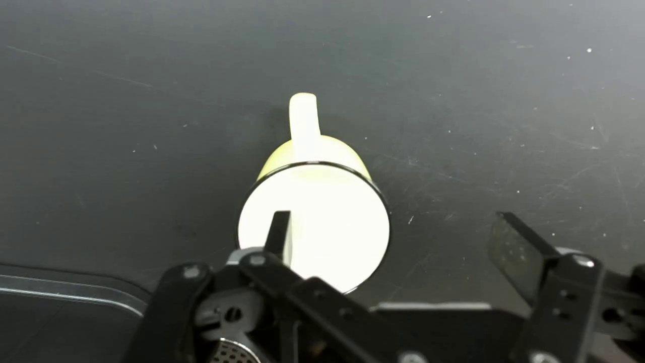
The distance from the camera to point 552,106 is 0.284 m.
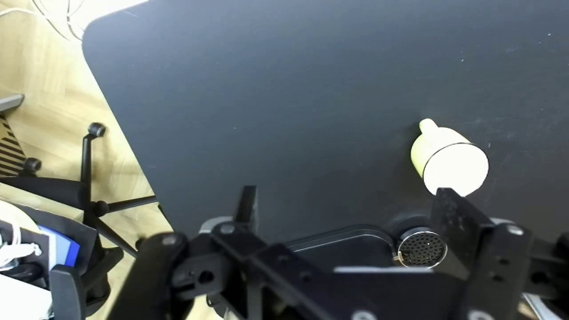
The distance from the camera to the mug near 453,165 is 0.480 m.
